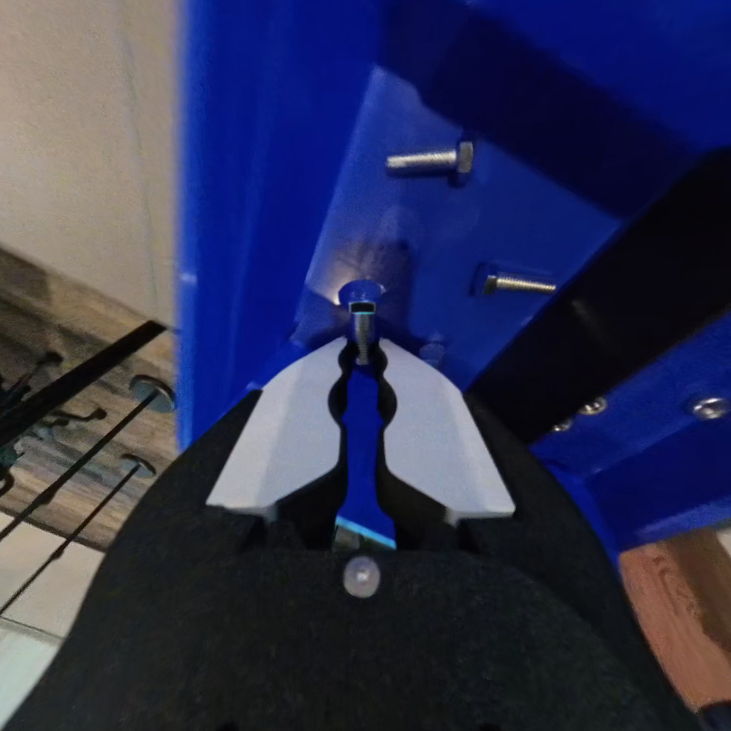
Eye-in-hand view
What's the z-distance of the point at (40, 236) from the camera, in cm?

About 21.6 centimetres from the camera.

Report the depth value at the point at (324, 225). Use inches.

About 6.7 inches.

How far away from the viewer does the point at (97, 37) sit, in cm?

Maybe 14.2 centimetres.

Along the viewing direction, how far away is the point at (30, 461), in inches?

Roughly 96.1 inches.

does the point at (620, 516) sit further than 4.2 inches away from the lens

Yes

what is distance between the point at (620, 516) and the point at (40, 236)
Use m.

Around 0.454 metres, point to point.

